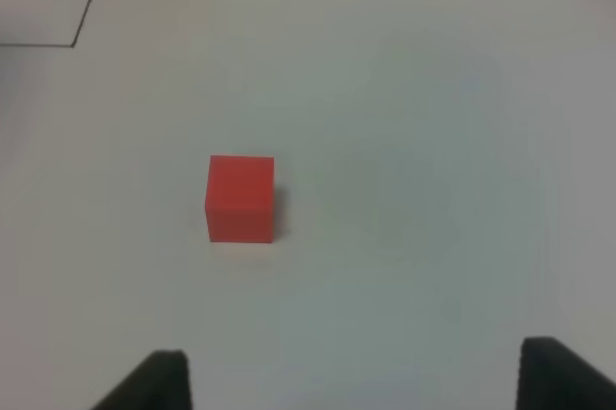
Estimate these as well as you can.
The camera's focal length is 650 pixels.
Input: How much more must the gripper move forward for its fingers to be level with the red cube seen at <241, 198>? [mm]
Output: 262 mm
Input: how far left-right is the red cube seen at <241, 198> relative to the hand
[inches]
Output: 1.8 in to the left
